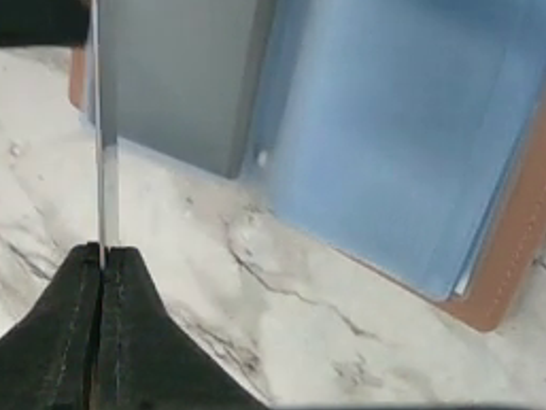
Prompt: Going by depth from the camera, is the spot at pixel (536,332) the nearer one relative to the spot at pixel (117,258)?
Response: no

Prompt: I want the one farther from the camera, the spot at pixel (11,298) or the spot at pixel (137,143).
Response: the spot at pixel (11,298)

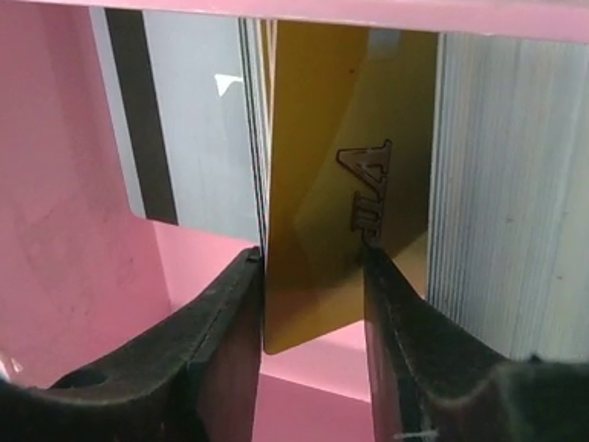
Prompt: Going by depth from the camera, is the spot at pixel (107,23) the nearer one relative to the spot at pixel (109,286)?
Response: yes

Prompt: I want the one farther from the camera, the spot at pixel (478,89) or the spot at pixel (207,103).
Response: the spot at pixel (207,103)

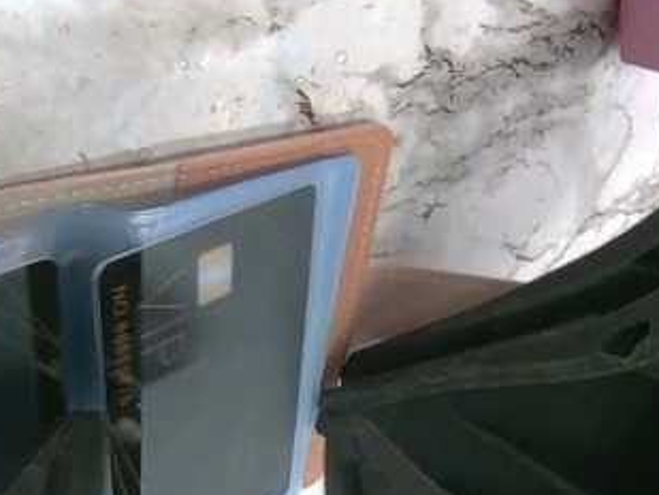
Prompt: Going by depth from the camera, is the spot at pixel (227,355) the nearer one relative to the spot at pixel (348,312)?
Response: yes

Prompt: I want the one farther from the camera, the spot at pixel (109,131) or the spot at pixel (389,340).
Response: the spot at pixel (389,340)

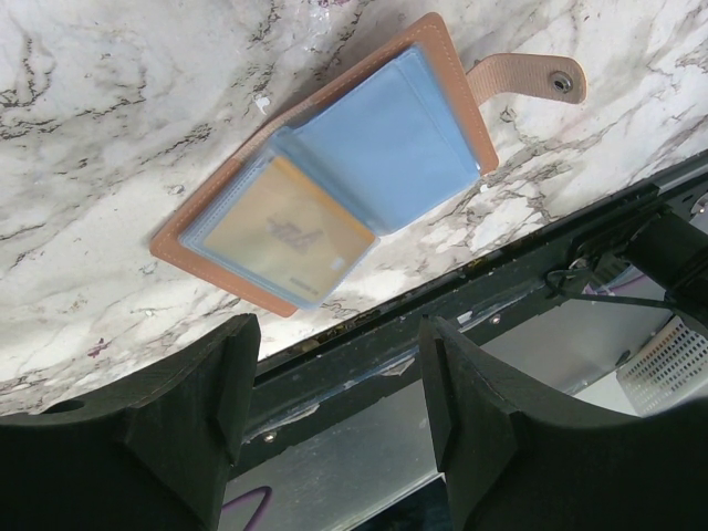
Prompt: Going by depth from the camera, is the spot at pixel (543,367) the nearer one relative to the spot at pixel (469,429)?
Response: no

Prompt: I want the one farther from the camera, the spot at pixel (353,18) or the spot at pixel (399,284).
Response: the spot at pixel (399,284)

